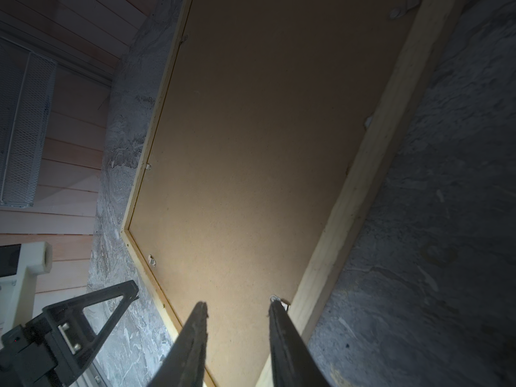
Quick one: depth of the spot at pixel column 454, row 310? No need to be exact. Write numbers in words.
twelve centimetres
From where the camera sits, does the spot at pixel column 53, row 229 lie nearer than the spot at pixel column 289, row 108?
no
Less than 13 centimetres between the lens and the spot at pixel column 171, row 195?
no
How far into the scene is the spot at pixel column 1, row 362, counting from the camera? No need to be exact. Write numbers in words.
seventeen centimetres
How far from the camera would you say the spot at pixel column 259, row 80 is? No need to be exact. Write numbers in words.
twenty-one centimetres
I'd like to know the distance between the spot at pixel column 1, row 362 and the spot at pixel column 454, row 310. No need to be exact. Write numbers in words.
thirty-four centimetres
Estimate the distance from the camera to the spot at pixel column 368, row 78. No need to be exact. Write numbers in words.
fifteen centimetres
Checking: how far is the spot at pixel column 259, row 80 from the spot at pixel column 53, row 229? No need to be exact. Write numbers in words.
sixty-seven centimetres
